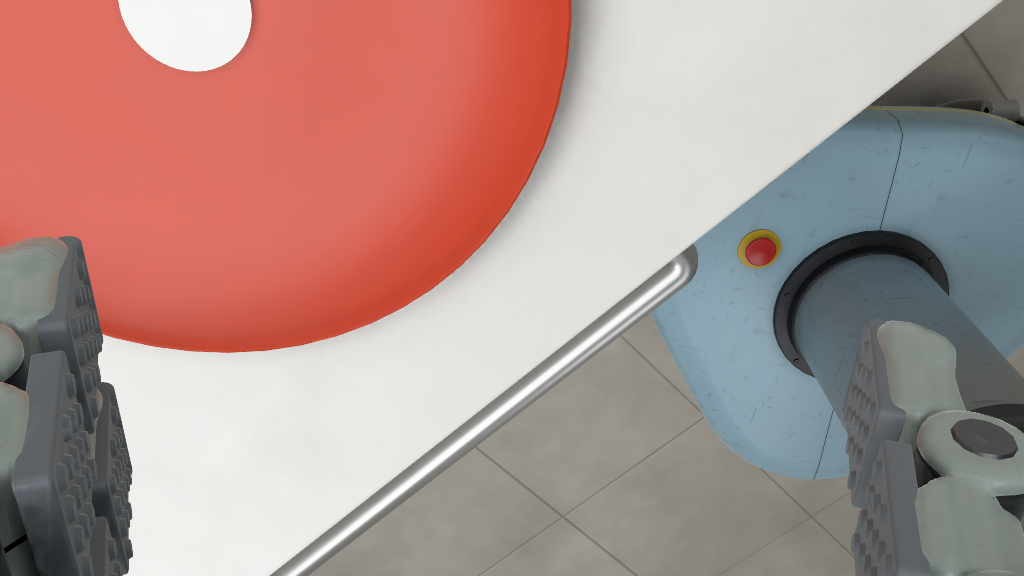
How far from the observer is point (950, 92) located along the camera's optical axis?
117.4 centimetres

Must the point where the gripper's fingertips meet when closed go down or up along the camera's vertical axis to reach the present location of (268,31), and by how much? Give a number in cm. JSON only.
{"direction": "up", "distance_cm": 12.5}

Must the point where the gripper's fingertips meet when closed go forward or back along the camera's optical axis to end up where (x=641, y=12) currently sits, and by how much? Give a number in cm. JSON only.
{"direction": "forward", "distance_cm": 25.6}

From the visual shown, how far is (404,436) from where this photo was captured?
51.4 cm

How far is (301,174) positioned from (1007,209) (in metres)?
0.835

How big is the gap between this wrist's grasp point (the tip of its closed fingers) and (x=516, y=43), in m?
0.272

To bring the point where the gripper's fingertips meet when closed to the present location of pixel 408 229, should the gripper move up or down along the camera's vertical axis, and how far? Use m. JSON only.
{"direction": "up", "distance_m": 0.040}

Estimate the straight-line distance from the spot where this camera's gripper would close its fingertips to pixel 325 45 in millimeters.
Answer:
292

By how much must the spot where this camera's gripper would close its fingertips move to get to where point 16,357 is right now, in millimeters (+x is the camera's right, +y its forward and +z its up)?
(-54, -41, 4)

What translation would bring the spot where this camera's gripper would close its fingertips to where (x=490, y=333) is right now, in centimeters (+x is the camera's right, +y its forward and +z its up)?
(-0.8, 33.6, -1.2)

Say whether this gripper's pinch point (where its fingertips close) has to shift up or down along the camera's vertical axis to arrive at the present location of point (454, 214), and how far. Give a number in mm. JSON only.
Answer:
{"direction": "up", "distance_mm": 47}

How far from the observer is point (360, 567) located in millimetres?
1559

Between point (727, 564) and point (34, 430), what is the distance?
1624 mm

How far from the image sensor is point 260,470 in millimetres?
522

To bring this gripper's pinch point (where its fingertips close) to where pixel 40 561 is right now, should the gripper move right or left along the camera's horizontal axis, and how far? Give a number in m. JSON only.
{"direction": "left", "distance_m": 0.044}

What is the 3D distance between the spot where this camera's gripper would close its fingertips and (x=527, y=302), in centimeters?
32.8

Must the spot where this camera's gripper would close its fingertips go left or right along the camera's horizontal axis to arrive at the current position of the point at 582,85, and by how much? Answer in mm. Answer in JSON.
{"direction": "right", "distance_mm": 36}

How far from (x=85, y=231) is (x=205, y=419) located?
0.417ft

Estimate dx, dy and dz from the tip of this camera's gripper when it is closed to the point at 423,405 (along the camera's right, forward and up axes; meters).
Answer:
(-0.046, 0.358, -0.054)

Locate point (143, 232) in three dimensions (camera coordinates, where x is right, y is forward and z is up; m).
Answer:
(-0.179, 0.437, 0.027)
